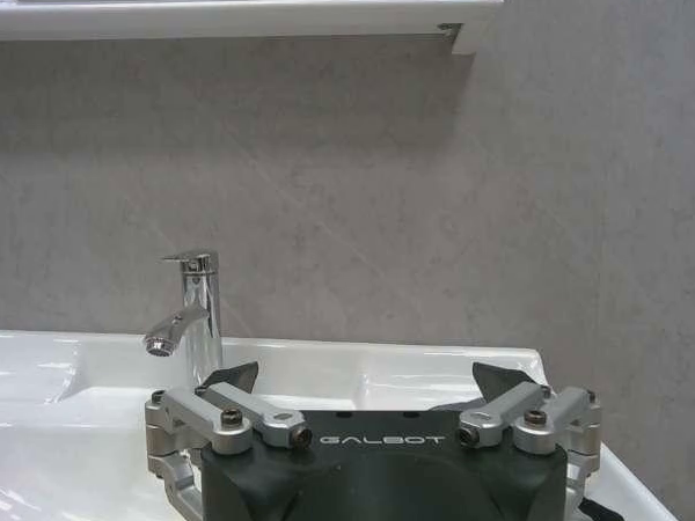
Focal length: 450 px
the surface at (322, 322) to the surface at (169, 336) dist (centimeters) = 21.4
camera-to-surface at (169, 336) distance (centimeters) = 42.1
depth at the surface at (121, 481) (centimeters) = 48.0
